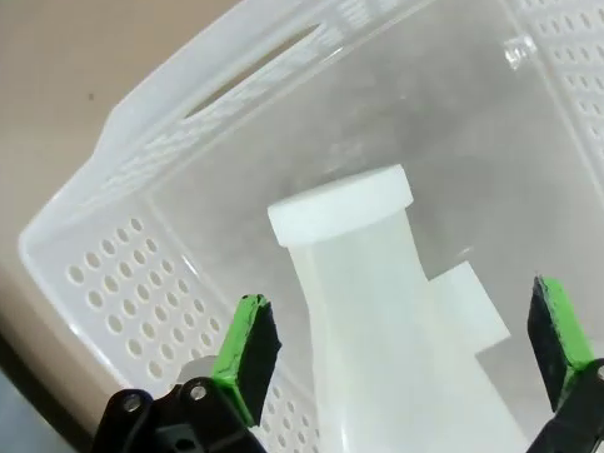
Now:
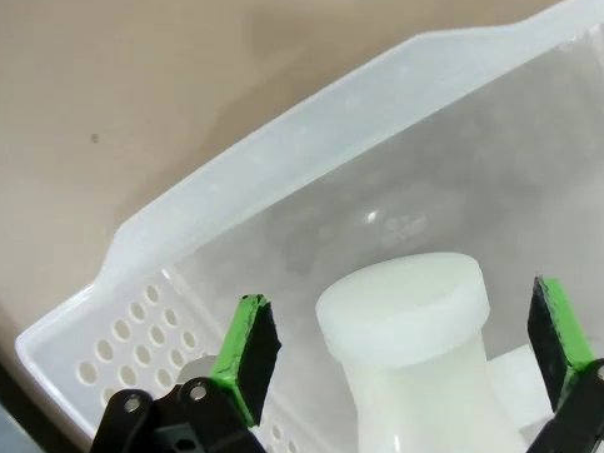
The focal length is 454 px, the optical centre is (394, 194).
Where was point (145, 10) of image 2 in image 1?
out of view
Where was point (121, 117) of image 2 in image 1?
[114, 77]
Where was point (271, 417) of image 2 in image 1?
hidden
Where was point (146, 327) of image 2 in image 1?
[130, 249]
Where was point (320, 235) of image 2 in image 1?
[276, 164]
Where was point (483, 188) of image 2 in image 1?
[410, 114]
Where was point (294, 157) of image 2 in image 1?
[233, 38]
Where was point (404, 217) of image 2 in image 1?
[345, 143]
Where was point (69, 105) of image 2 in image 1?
[71, 72]
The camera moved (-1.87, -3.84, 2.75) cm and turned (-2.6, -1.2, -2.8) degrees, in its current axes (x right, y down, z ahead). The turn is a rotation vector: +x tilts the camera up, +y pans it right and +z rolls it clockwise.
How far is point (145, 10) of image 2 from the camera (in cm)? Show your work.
In image 1: out of view, so can't triangulate
Depth ~ 13.4 cm
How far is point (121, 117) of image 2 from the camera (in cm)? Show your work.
In image 1: (114, 77)
Lens distortion: too large to triangulate
Depth ~ 14.6 cm
